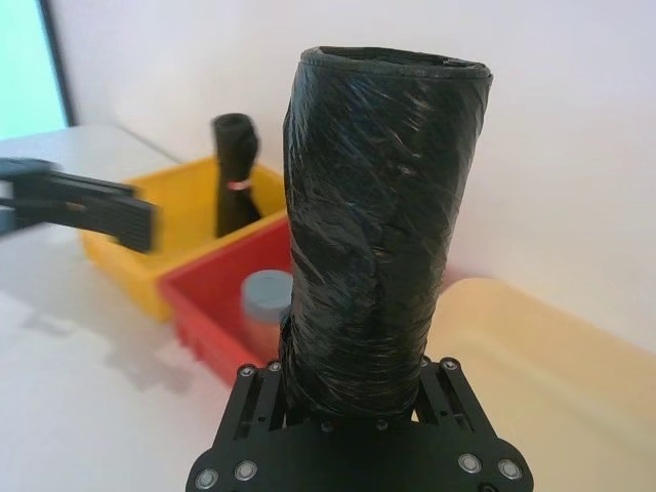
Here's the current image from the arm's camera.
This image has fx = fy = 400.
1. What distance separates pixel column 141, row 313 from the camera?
40.4cm
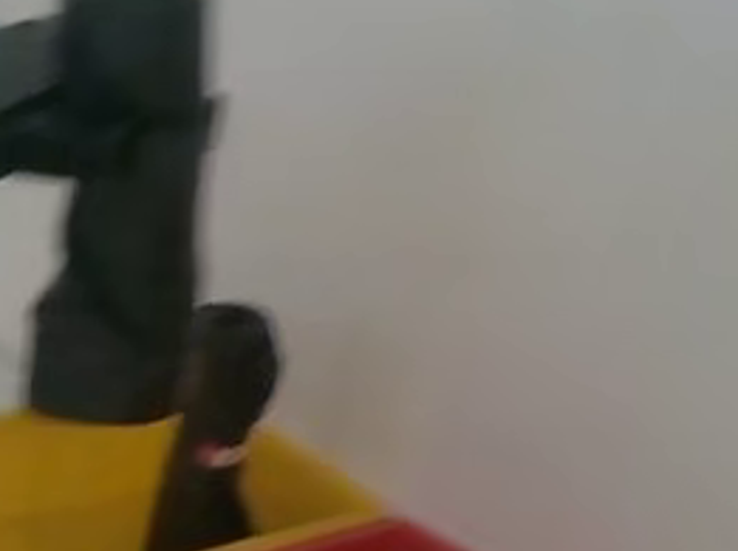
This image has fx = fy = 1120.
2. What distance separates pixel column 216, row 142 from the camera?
69.4cm
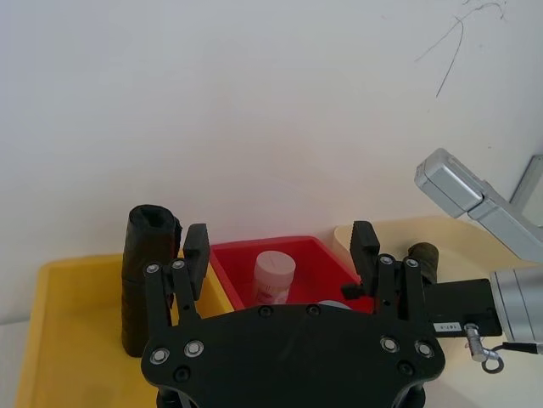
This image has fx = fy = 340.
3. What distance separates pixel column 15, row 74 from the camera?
27.8cm
